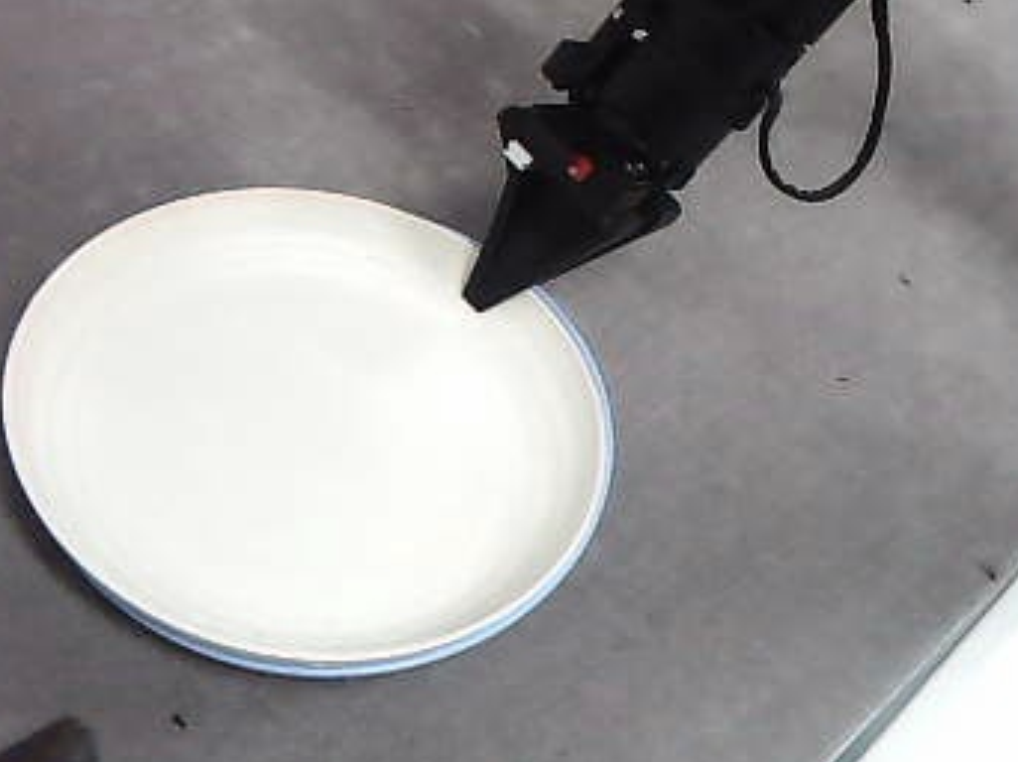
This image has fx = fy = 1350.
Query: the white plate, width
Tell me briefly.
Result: It's about 21.6 cm across.
